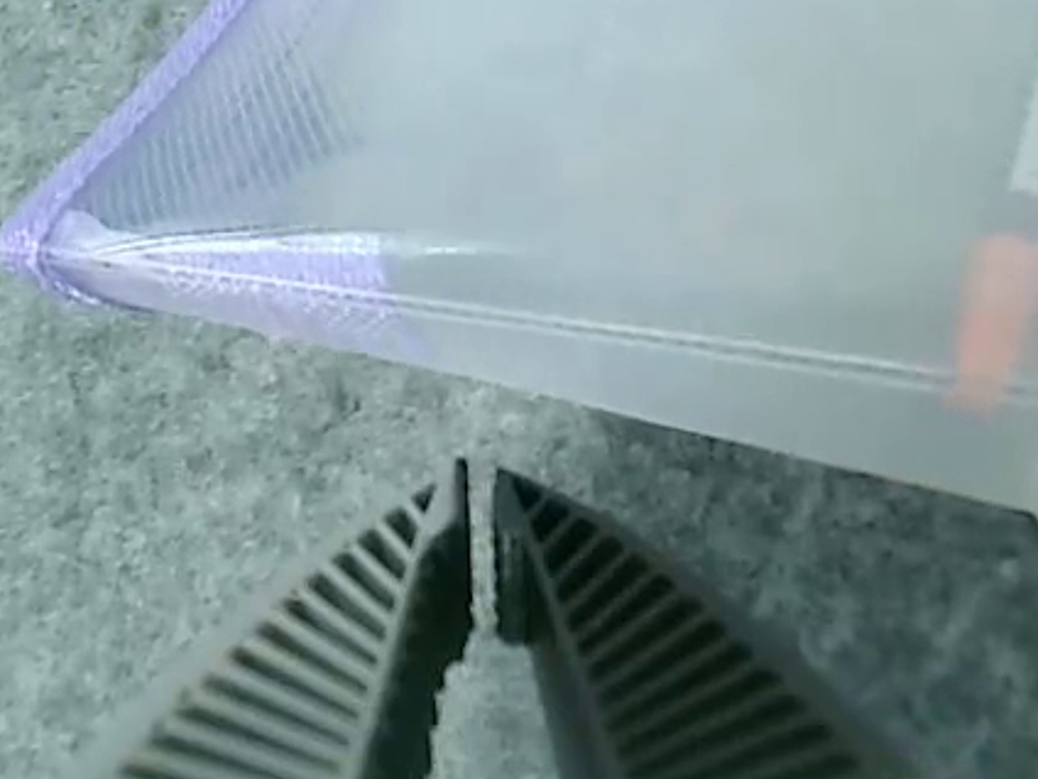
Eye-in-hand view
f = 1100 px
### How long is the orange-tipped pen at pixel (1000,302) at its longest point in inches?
Roughly 1.0 inches at its longest.

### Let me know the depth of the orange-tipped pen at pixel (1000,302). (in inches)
6.3 inches.

